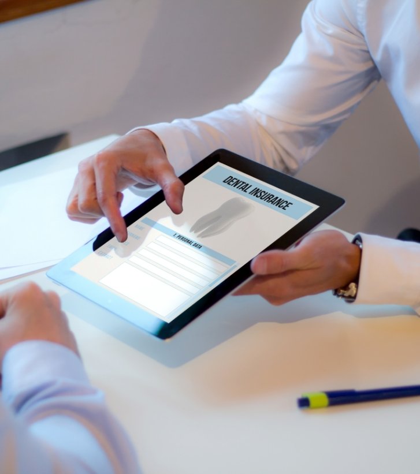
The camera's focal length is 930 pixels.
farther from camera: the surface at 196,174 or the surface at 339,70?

The surface at 339,70.

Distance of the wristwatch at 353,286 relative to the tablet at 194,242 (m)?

~0.180 m.

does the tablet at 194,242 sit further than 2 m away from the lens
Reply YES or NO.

NO.

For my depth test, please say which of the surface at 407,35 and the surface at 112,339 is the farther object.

The surface at 407,35.

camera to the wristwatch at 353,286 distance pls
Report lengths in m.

~1.007 m.

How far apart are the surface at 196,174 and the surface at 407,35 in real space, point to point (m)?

~0.338 m.

